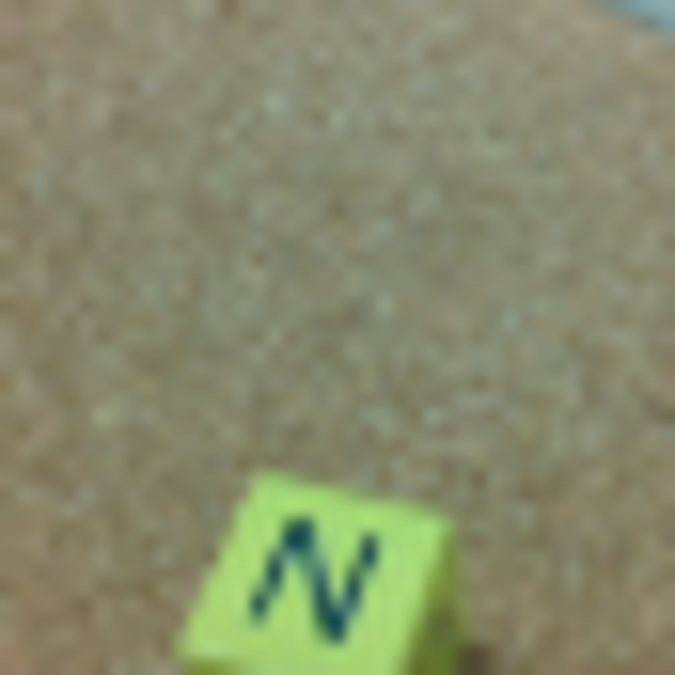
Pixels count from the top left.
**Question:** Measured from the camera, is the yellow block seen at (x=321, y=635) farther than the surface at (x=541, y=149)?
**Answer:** No

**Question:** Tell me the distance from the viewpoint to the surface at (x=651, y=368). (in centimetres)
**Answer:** 32.2 centimetres, roughly.

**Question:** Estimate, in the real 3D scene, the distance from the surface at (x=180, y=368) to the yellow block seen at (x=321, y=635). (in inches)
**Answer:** They're about 3.7 inches apart.

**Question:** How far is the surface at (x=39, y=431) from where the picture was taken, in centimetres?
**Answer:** The camera is 32.6 centimetres from the surface at (x=39, y=431).

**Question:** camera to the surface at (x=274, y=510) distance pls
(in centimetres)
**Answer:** It's about 26.7 centimetres away.

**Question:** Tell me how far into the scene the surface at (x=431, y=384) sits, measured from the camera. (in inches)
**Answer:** I'd say 12.8 inches.

